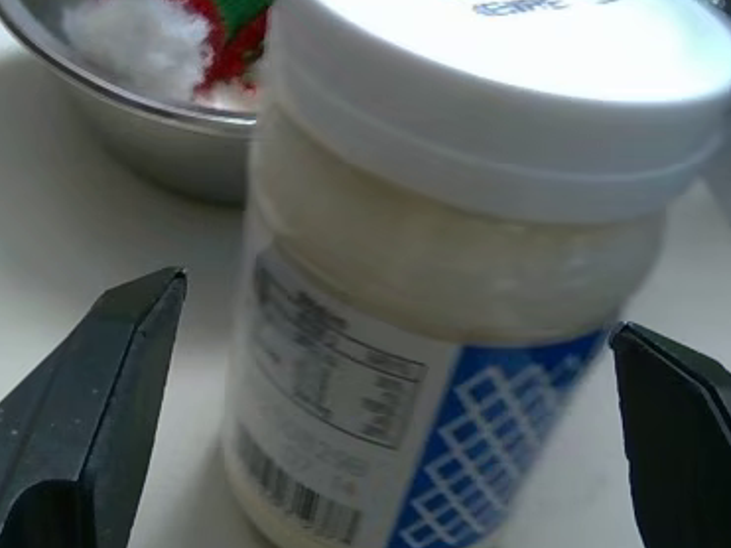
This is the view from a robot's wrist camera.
From where this photo was taken, how far away is pixel (485, 73)?
8.0 cm or so.
Give the pixel coordinates of a bottle. Not visible? Then just say 'None'.
(450, 239)
